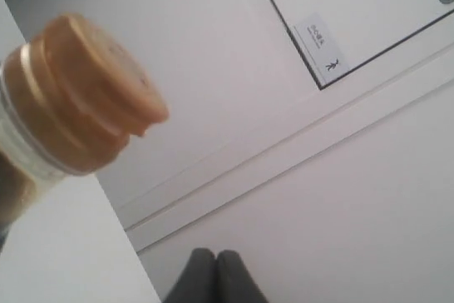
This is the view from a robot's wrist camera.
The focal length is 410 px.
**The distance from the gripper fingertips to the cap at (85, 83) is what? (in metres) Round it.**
It's 0.07 metres.

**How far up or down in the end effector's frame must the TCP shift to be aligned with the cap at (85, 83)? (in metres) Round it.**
Move 0.06 metres up.

